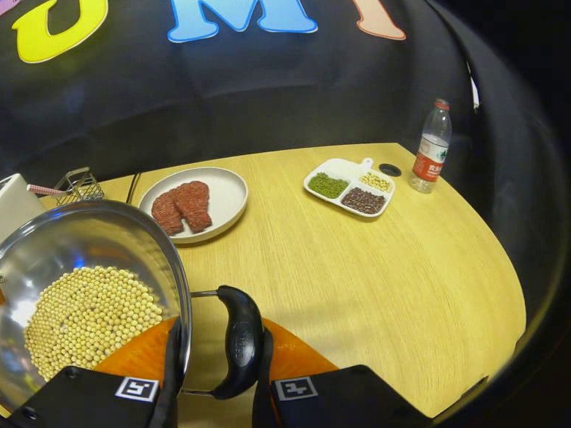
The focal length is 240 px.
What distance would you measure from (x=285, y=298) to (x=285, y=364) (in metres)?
0.209

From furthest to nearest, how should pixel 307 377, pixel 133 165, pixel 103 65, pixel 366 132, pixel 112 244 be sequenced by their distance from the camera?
pixel 366 132 > pixel 133 165 > pixel 103 65 > pixel 112 244 > pixel 307 377

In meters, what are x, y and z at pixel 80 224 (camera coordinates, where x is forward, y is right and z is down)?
(0.170, -0.202, 0.012)

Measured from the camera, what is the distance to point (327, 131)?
0.606m

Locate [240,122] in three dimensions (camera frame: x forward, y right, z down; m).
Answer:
(0.538, -0.098, -0.257)

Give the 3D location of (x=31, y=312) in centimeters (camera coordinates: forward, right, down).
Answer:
(11.6, -25.7, 12.6)

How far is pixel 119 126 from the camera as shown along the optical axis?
0.445 meters

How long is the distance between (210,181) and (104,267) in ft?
1.066

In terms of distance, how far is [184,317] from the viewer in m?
0.105

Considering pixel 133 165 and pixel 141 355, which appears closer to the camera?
pixel 141 355

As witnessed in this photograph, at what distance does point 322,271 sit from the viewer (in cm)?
31.7

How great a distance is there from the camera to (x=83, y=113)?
377 millimetres

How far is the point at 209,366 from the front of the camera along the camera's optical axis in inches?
7.59

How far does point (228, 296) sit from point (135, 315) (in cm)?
10.9

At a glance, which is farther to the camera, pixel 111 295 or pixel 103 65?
pixel 103 65

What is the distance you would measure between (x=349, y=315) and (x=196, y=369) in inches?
7.52

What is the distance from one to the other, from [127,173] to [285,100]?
0.485 metres

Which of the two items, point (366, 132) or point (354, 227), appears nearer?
point (354, 227)

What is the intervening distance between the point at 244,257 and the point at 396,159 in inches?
19.43

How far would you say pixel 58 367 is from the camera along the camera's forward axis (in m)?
0.086

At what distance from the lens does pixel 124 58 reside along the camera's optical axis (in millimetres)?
327

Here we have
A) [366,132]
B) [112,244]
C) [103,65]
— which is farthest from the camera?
[366,132]

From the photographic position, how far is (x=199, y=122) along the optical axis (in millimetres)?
509
